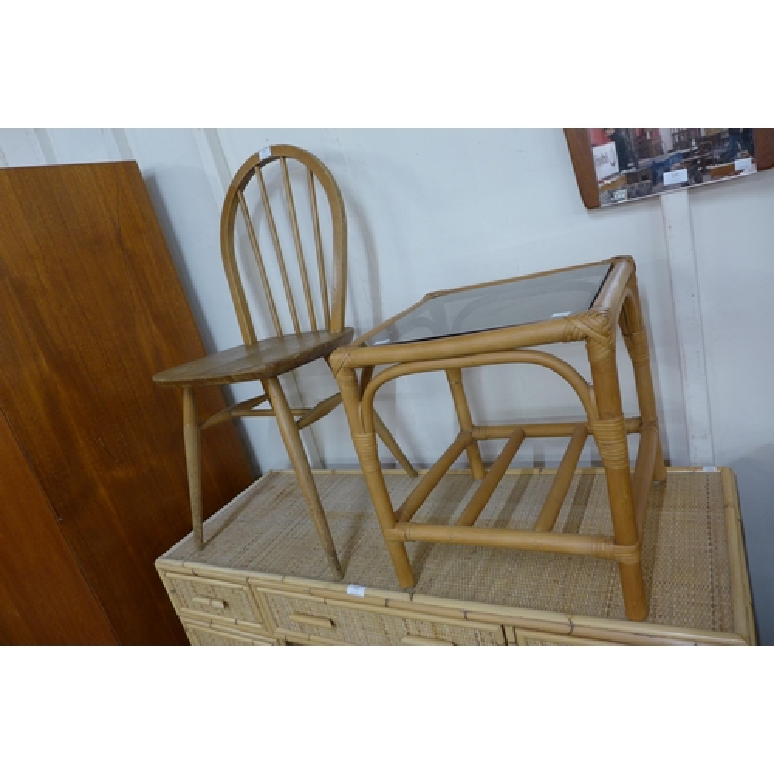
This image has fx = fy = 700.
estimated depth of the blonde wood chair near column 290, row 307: 157.1 centimetres
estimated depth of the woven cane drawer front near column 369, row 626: 127.3 centimetres
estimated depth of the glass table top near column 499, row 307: 113.5 centimetres
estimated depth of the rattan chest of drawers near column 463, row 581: 121.0 centimetres
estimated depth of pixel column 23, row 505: 143.8 centimetres
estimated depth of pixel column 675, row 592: 108.2 centimetres
